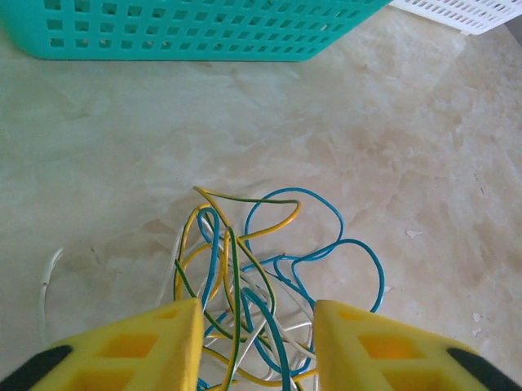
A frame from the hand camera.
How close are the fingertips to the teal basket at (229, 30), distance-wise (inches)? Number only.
6.2

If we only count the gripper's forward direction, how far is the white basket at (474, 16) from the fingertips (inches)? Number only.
13.8

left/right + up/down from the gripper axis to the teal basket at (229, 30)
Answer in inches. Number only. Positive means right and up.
-0.7, +3.1

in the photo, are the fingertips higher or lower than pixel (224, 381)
higher

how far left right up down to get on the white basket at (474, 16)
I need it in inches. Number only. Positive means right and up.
+9.7, +3.9

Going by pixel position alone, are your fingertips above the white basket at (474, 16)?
no

